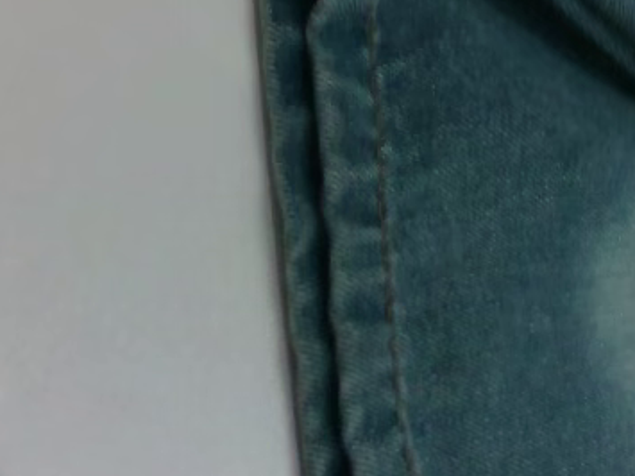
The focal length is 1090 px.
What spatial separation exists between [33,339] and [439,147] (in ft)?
0.306

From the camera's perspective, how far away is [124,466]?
0.159m

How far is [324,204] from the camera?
189 millimetres

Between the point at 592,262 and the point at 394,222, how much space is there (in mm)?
69

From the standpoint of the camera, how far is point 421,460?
0.654 feet

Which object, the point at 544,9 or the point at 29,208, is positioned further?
the point at 544,9

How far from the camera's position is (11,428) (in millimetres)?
146

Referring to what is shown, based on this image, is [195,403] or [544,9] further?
[544,9]

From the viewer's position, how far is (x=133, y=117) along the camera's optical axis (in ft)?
0.541

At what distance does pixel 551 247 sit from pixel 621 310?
3.1 cm

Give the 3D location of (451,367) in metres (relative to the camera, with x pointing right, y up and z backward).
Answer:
(0.025, -0.025, -0.208)

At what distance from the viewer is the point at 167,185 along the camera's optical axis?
16.9cm

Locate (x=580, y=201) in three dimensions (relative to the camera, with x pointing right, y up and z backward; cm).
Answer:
(5.8, 0.8, -24.6)

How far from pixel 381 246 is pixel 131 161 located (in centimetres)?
5.4

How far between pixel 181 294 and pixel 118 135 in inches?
1.04

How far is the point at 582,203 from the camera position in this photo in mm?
246

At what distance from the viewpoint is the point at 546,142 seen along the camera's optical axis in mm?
237

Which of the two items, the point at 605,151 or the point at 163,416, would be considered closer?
the point at 163,416

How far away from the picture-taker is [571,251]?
0.243 m

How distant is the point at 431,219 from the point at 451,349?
0.025m

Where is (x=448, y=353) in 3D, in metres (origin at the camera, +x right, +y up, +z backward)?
(0.025, -0.022, -0.208)
